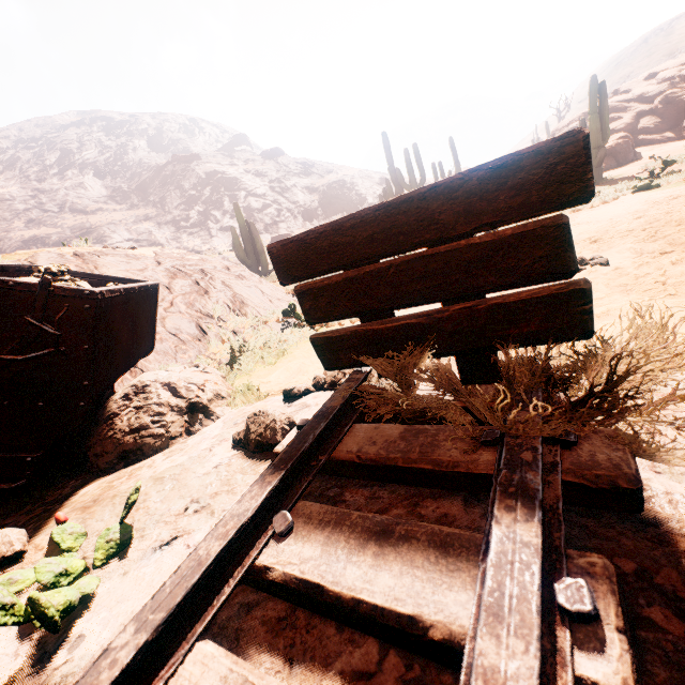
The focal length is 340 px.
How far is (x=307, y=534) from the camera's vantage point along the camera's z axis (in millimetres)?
955

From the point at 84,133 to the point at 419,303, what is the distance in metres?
92.7

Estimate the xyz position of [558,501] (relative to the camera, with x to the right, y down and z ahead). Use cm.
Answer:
(49, 36, 79)

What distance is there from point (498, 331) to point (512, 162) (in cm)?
53

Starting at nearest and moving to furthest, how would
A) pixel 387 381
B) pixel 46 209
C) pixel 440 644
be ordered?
pixel 440 644 → pixel 387 381 → pixel 46 209

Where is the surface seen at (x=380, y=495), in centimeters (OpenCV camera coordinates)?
(14, 55, 125)

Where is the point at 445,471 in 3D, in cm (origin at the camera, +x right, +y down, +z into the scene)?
(31, 39, 103)

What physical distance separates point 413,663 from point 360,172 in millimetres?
60467

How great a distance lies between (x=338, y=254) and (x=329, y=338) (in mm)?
400

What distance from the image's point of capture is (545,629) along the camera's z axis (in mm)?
580

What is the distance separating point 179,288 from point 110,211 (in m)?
63.0

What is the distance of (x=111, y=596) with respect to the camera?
1119 mm

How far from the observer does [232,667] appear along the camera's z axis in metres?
0.70

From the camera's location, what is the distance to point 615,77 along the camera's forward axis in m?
63.1

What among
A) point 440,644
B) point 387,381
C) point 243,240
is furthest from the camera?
point 243,240

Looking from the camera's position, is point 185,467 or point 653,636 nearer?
point 653,636

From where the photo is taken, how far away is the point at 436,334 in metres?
1.33

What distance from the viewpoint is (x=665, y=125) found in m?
19.1

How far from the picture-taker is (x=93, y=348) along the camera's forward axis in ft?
6.47

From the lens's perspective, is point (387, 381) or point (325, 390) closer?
point (387, 381)

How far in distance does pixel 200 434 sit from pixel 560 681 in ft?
6.96

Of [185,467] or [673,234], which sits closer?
[185,467]

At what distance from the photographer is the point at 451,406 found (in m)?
1.03
